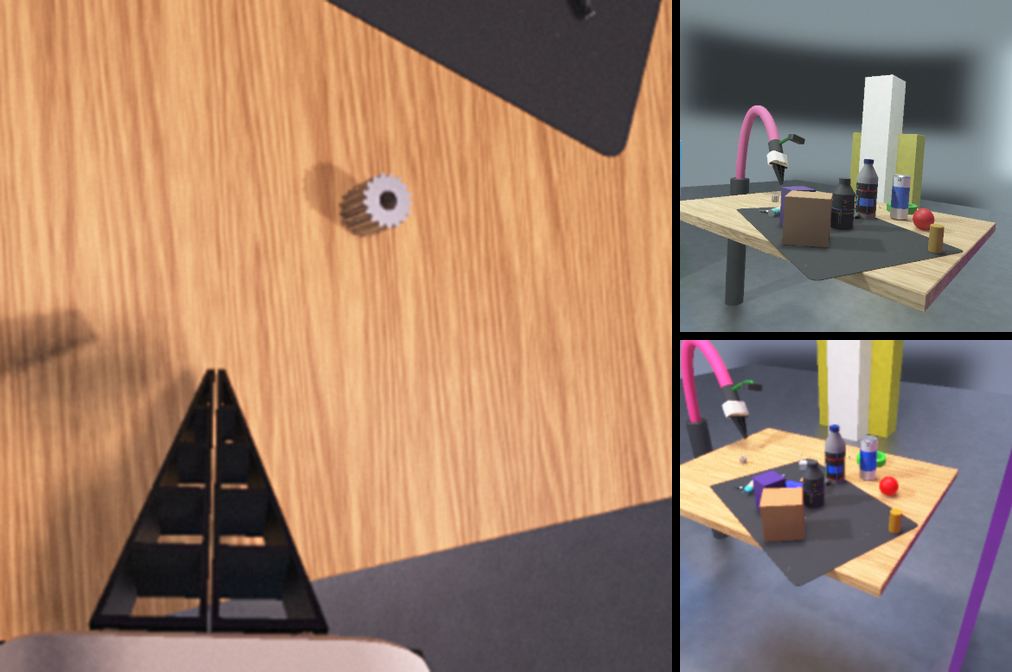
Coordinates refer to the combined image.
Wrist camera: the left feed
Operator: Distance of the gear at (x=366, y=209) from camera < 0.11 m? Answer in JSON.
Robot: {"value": false}
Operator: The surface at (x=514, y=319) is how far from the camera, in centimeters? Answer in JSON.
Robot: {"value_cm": 29}
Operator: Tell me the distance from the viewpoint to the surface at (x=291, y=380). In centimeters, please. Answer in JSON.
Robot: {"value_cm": 23}
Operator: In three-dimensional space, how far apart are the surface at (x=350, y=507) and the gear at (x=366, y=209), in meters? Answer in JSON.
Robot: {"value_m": 0.14}
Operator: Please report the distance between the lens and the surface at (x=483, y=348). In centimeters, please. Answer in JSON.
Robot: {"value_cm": 28}
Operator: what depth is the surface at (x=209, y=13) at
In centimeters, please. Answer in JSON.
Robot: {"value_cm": 21}
